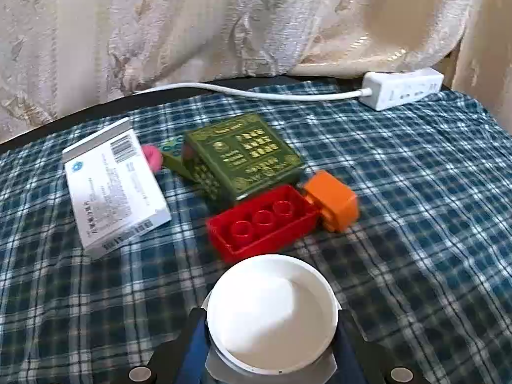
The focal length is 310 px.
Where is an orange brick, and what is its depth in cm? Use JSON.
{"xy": [333, 200], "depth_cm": 18.9}
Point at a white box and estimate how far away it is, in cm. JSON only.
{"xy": [115, 190], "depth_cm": 18.9}
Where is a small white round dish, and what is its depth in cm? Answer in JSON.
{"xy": [272, 314], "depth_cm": 11.4}
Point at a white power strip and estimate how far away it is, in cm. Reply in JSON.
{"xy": [404, 86], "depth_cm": 34.7}
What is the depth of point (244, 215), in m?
0.192
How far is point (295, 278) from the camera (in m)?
0.123
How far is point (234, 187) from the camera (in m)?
0.188
